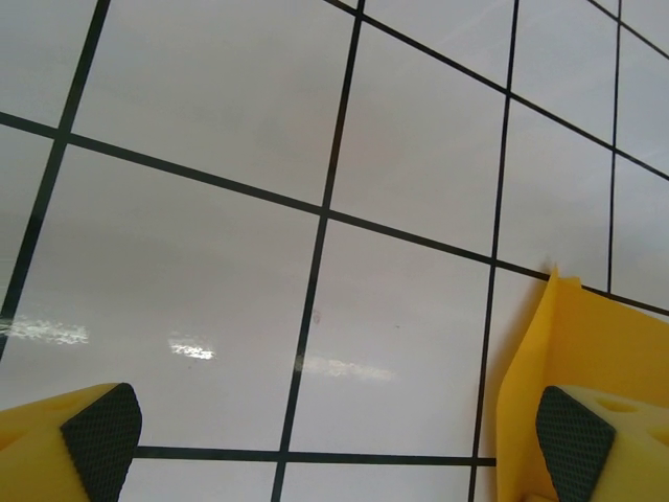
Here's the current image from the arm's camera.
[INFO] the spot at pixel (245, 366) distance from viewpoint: 6.2 inches
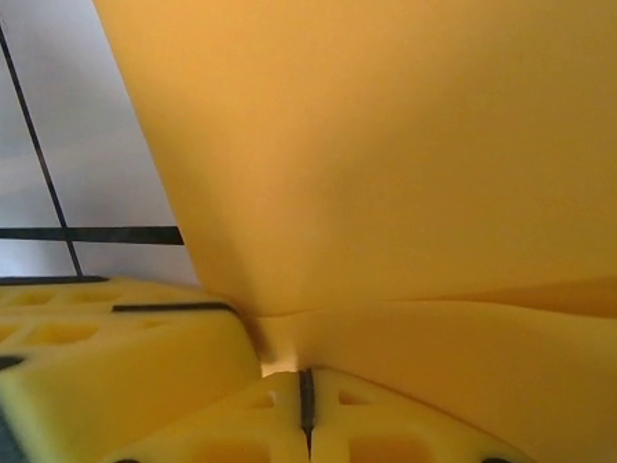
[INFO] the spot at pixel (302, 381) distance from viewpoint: 3.4 inches
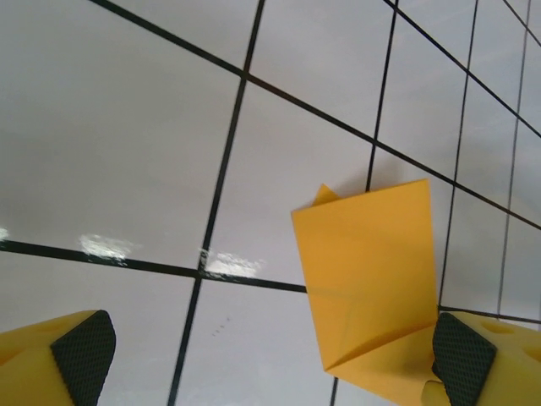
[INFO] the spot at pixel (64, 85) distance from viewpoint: 5.0 inches
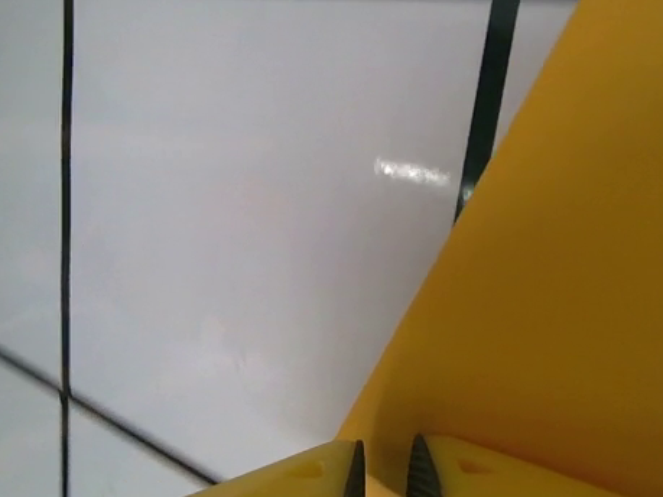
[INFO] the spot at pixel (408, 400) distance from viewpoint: 3.5 inches
